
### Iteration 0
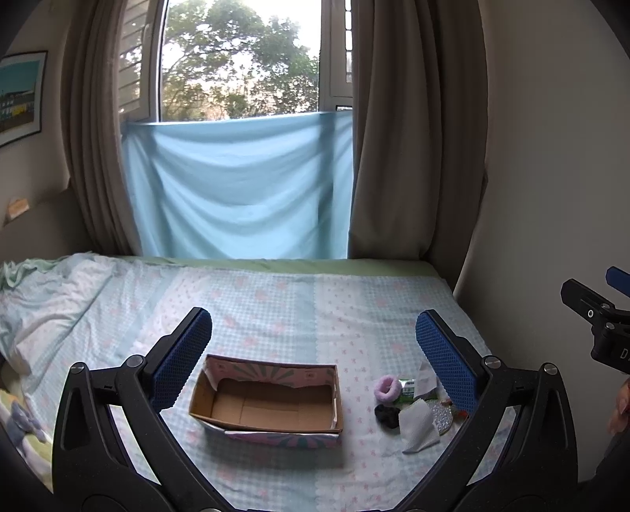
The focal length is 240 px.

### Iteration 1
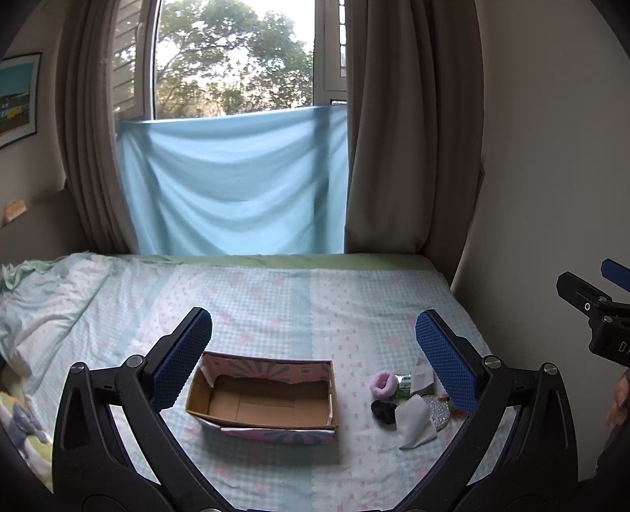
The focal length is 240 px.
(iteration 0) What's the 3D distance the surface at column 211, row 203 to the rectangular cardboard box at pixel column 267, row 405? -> About 988 mm.
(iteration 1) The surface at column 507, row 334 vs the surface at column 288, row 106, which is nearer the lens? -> The surface at column 507, row 334.
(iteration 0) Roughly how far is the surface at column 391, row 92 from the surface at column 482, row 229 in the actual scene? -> About 666 mm.
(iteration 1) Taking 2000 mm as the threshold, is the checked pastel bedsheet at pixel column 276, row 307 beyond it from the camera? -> No.
